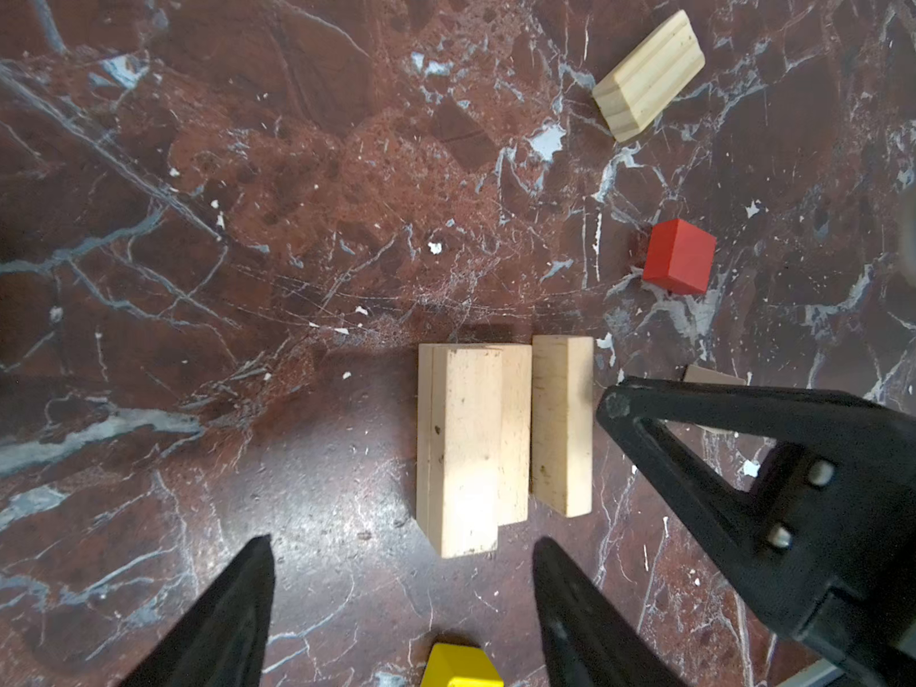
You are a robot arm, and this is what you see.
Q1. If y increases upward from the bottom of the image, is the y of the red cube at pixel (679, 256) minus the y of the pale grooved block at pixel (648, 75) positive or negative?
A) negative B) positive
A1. A) negative

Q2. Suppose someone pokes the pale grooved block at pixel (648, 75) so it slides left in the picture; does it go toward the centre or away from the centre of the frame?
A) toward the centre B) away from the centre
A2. A) toward the centre

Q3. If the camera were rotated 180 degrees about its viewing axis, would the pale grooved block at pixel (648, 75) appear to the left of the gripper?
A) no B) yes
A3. B) yes

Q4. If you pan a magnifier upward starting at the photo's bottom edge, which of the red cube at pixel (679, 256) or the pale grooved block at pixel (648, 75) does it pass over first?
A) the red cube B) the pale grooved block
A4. A) the red cube

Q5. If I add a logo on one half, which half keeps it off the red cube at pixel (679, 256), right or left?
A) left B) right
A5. A) left

